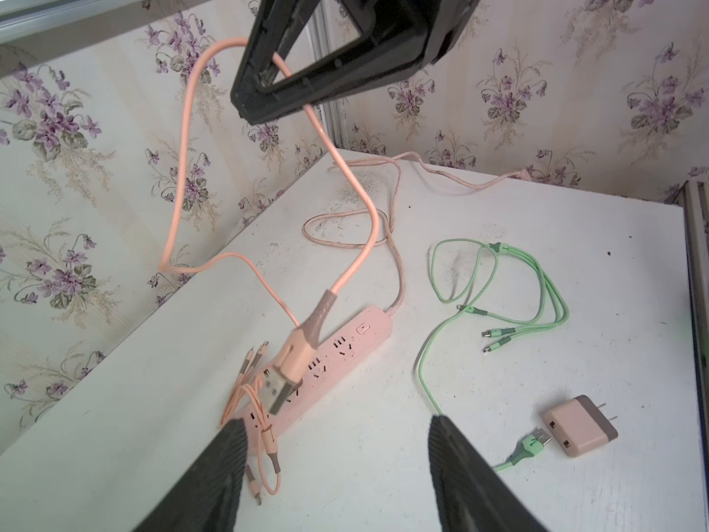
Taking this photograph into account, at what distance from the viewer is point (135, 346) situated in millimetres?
468

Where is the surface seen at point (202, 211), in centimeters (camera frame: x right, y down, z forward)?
(-29.5, -9.9, 56.1)

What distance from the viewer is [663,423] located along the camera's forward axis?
32.7 cm

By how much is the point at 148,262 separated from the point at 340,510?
0.456 metres

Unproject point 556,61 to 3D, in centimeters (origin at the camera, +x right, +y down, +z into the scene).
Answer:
(35.5, -33.7, 53.9)

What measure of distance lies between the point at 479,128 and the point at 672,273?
0.412 meters

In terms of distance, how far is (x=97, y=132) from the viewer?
1.302 ft

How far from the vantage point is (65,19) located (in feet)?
1.028

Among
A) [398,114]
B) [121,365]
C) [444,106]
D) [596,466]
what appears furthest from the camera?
[398,114]

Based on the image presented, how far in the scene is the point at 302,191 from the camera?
0.696 m

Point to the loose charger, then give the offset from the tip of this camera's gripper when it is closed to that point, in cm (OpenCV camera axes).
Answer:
(577,431), offset (22.4, 10.3, 21.2)

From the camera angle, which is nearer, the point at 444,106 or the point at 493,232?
the point at 493,232

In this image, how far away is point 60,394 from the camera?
1.401 feet

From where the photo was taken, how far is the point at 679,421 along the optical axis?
0.327 m

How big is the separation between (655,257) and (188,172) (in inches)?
29.83

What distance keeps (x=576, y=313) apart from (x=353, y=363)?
12.03 inches

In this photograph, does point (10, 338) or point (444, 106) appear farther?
point (444, 106)

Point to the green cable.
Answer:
[498, 248]

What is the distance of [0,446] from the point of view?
1.253 feet
